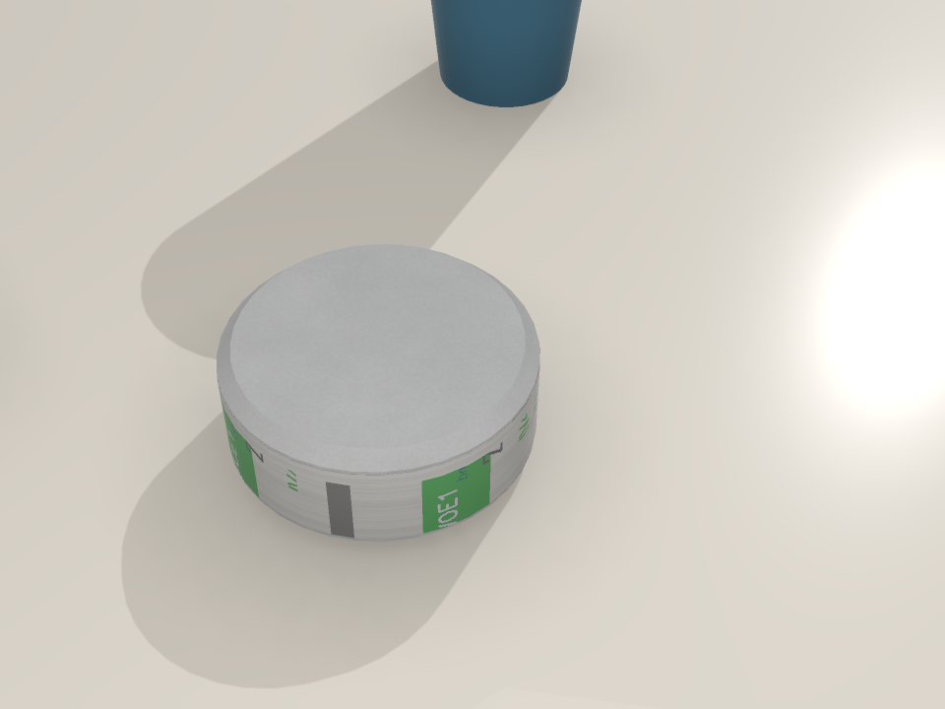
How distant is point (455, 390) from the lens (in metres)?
0.330

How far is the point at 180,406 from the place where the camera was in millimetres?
374

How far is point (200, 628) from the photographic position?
0.321 meters

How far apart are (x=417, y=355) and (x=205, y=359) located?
0.264 feet

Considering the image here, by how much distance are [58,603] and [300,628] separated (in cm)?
6.1

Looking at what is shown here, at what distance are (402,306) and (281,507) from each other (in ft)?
0.204

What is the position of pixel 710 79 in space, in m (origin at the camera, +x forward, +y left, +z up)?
(0.497, -0.090, 0.104)

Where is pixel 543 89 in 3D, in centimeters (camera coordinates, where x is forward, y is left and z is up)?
(48.1, -2.6, 9.7)

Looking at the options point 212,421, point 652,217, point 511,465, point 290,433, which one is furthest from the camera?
point 652,217

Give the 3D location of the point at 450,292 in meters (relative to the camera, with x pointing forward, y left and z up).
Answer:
(0.356, 0.006, 0.017)

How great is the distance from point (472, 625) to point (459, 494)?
33mm

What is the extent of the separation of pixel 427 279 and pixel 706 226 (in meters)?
0.117

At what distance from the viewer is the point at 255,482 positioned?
1.114 feet

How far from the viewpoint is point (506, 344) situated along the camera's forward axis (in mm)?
342

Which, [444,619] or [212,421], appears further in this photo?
[212,421]

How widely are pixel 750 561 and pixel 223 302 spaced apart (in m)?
0.177

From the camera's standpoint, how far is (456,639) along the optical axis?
319mm

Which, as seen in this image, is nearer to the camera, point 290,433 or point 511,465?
point 290,433

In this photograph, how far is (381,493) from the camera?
32.2 cm

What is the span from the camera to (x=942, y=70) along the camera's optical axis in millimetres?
503

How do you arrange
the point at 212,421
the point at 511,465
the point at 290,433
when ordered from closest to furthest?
the point at 290,433, the point at 511,465, the point at 212,421

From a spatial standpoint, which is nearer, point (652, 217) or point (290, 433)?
point (290, 433)

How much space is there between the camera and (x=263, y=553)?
1.105 feet
